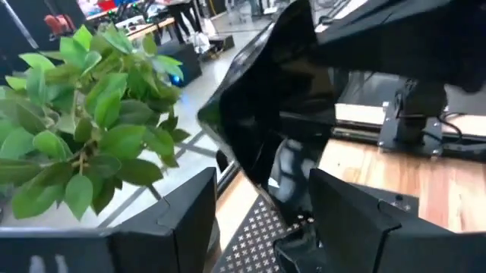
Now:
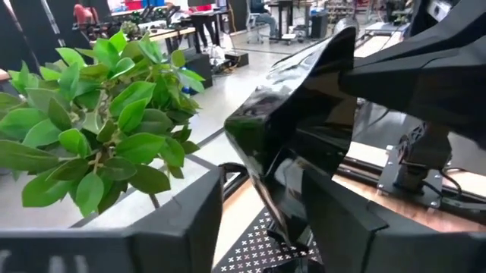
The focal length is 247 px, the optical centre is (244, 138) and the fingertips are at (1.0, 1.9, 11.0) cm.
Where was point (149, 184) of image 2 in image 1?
[140, 176]
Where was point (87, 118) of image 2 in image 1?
[62, 120]
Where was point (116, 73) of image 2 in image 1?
[85, 70]
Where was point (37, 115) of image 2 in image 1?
[10, 126]
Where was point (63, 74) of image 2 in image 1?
[28, 80]
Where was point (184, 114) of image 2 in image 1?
[165, 102]
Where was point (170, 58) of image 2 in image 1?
[141, 46]
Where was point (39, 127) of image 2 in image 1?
[13, 136]
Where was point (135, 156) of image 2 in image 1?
[119, 151]
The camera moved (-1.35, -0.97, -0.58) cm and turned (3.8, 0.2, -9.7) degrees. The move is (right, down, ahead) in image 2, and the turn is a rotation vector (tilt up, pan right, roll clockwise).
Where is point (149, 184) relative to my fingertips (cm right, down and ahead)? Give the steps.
Same point in image 1: (140, 176)
Lens distortion: small, but there's too little parallax to triangulate reliably
Depth by eye ≈ 22.6 cm
Right of the camera = (x - centre x) × depth / focal length = (149 - 244) × 22.6 / 247 = -8.7 cm
Down from the camera = (y - centre y) × depth / focal length = (184 - 138) × 22.6 / 247 = 4.2 cm
From the fingertips = (right, down, depth) - fingertips = (-8.7, 4.2, 22.6) - (1.0, 1.9, 11.0) = (-9.7, 2.3, 11.6) cm
Is that point where the fingertips would close? no
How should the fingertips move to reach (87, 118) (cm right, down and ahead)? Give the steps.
Same point in image 1: (62, 120)
Lens distortion: small
Without the rotation = (62, 120) rotated by (-3.8, -0.2, 9.7) degrees = (66, 106)
Shift in x = 66 - 87 = -21 px
Pixels from centre = 66 - 244 = -178 px
Depth = (focal length × move right - pixels from centre × move ahead) / shift = (247 × (-1.35) - (-178) × (-0.58)) / (-21) = (-333.45 - 103.24) / (-21) = -436.69 / (-21) = 20.8 cm
Right of the camera ≈ -13.4 cm
Down from the camera ≈ -1.7 cm
From the fingertips = (right, down, depth) - fingertips = (-13.4, -1.7, 20.8) - (1.0, 1.9, 11.0) = (-14.4, -3.6, 9.8) cm
Is that point where the fingertips would close? no
